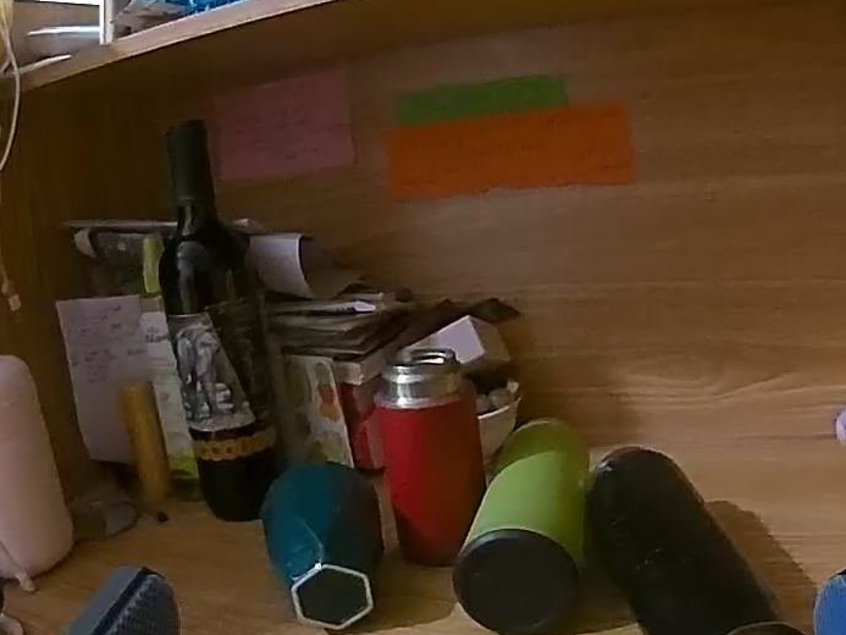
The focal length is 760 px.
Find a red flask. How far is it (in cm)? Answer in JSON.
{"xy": [424, 409], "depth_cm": 43.2}
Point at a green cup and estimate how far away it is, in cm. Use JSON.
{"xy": [519, 564], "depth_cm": 36.7}
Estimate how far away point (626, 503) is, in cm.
39.5
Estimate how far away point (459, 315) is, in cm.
59.2
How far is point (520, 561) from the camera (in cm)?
36.6
